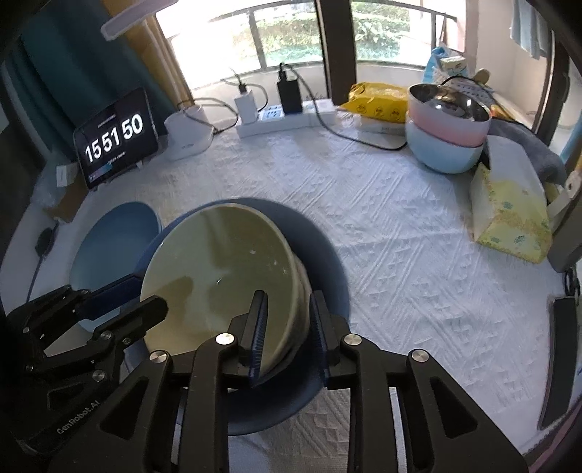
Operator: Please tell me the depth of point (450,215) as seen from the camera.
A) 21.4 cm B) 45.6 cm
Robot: A
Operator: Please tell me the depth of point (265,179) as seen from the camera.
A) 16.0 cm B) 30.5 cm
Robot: B
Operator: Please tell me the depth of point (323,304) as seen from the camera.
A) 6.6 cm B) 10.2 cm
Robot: B
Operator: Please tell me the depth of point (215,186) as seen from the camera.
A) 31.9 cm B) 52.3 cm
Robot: A
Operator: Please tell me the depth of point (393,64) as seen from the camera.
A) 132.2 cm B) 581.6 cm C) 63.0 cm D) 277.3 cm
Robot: A
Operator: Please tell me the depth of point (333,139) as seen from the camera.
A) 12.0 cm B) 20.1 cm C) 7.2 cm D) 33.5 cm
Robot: D
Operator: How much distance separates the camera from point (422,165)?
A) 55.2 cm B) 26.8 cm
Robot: B
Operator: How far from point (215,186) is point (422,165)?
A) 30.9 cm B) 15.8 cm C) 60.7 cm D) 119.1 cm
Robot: A
